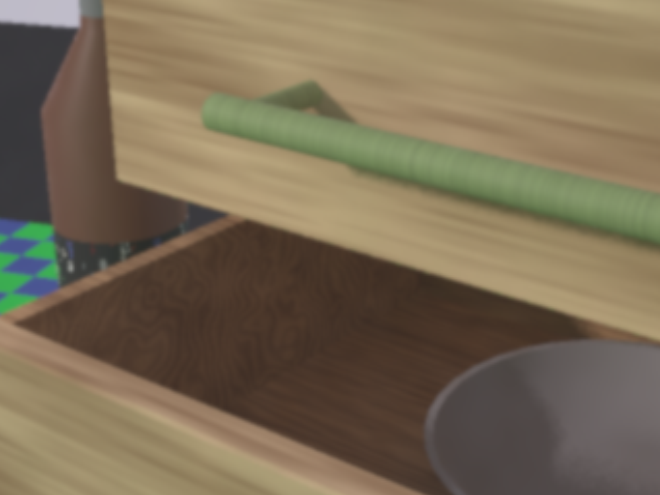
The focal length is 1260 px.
the bowl at (x=632, y=454) depth (from camera) (millimeters): 453
the surface at (x=251, y=456) depth from viewpoint (millimeters): 302
the surface at (x=245, y=464) depth (millimeters): 303
distance camera to the surface at (x=371, y=481) (millimeters): 290
depth of the surface at (x=381, y=328) (millimeters): 559
